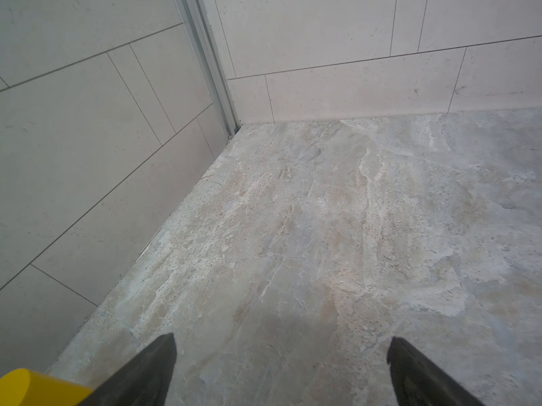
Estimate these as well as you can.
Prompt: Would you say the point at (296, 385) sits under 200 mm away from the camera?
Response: yes

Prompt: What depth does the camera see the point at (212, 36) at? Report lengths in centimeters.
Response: 41.5 cm

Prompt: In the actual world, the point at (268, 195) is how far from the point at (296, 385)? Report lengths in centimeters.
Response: 19.1 cm

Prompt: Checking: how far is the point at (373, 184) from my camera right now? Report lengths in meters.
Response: 0.258 m

